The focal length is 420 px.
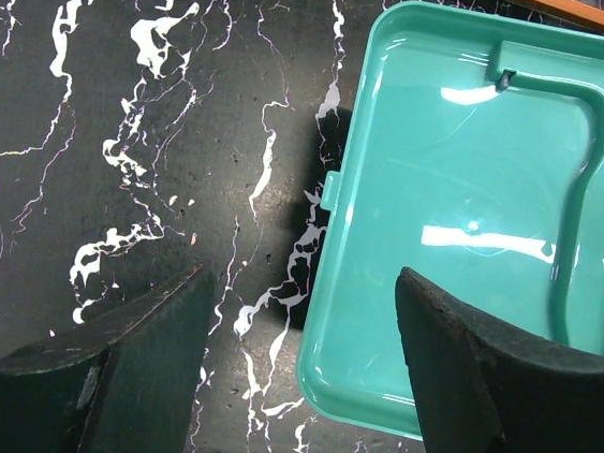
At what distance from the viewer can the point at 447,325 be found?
0.094 metres

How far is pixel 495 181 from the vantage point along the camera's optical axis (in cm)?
22.5

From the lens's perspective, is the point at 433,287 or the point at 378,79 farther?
the point at 378,79

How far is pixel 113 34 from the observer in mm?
271

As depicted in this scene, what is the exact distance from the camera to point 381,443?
0.295 meters

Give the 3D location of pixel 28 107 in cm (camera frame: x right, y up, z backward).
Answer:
(-17.0, 7.4, -26.1)

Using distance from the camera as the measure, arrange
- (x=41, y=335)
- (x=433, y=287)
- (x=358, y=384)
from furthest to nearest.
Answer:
(x=41, y=335) → (x=358, y=384) → (x=433, y=287)

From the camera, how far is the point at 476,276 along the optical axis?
0.221m

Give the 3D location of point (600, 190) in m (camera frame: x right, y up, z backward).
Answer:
(0.156, 0.019, -0.215)

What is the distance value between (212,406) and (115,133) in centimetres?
18.7

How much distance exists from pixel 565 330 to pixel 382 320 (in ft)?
0.307

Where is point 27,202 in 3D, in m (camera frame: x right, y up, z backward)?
(-0.169, 0.015, -0.259)

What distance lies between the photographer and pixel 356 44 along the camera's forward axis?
0.986ft

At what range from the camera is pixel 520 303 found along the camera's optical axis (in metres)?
0.219

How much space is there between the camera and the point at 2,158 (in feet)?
0.844

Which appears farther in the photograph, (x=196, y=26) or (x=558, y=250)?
(x=196, y=26)

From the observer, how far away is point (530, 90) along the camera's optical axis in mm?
228

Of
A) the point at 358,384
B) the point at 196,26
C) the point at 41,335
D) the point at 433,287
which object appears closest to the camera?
the point at 433,287

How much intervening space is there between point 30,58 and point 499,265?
0.305 m

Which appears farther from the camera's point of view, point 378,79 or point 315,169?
point 315,169

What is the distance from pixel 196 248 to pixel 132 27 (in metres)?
0.151

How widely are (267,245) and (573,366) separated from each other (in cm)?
23.0
